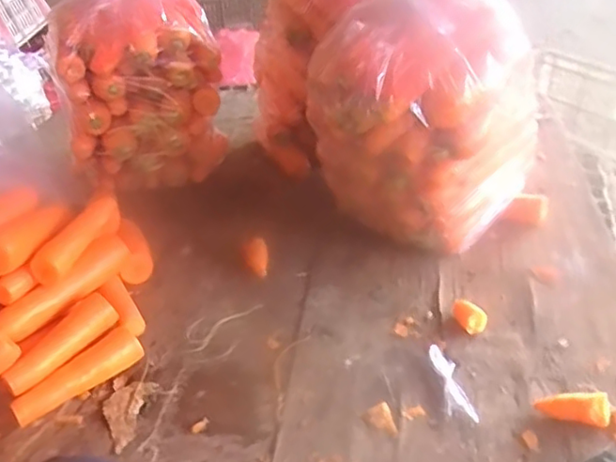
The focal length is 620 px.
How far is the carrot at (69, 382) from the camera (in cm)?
66.1
